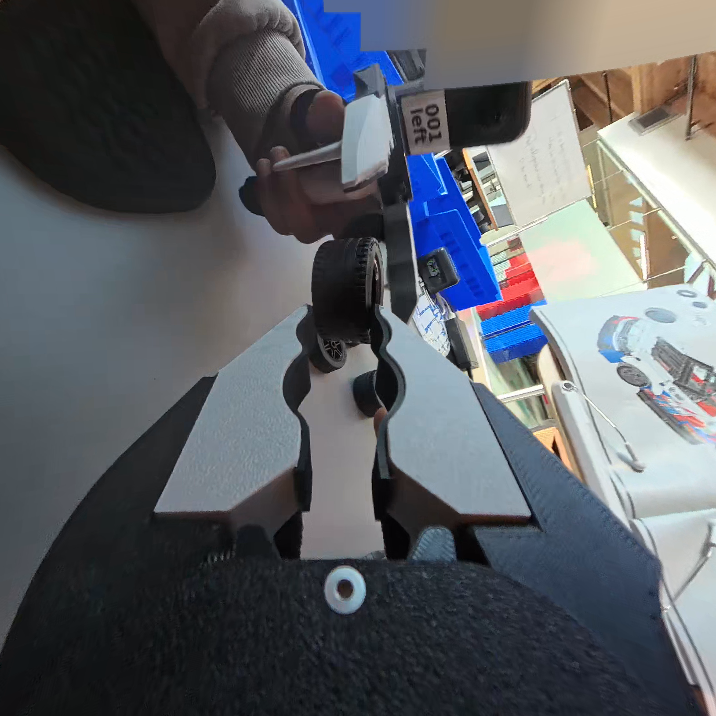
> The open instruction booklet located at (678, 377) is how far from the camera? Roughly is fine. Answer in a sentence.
Measured from the camera, the open instruction booklet located at (678, 377) is 38 centimeters away.
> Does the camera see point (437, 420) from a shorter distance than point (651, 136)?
Yes
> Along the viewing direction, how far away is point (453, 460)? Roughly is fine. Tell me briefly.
The photo places point (453, 460) at a depth of 7 centimeters.
